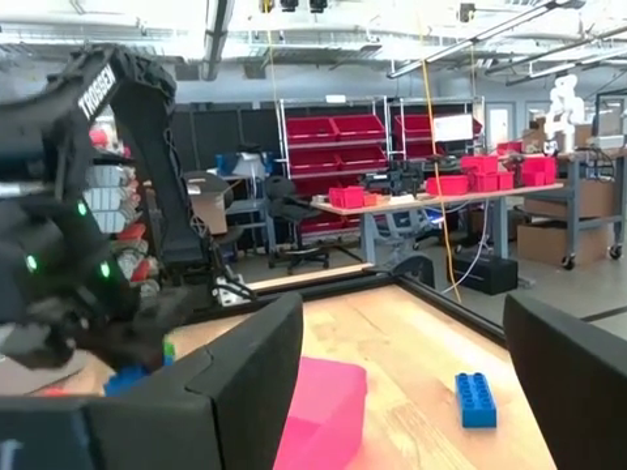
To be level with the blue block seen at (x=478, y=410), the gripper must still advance 8.5 inches.
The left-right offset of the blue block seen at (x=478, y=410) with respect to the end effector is 3.8 inches right.
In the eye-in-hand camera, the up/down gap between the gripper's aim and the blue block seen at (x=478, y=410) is 9.2 inches down.
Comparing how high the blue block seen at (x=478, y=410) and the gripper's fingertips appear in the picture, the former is lower.
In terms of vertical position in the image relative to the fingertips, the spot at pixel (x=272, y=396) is further down.
